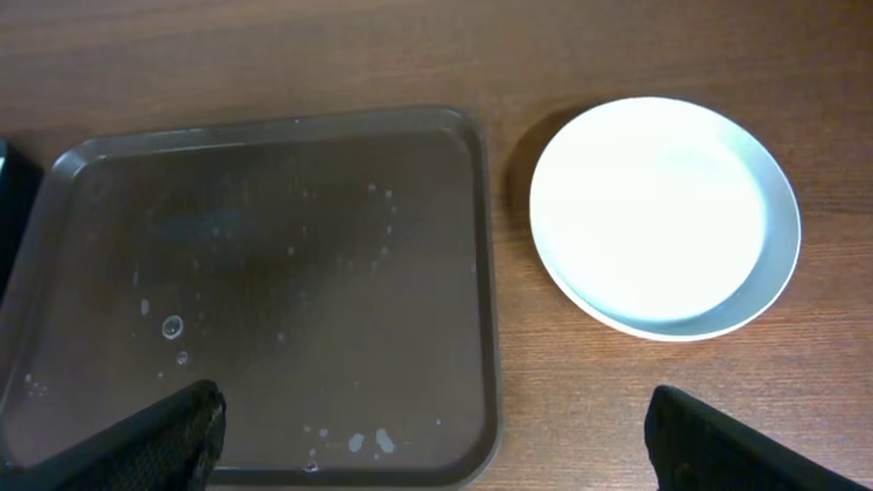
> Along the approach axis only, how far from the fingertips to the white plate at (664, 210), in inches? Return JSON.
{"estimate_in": 10.0}
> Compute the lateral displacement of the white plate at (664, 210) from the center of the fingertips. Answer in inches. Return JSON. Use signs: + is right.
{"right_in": 7.1}
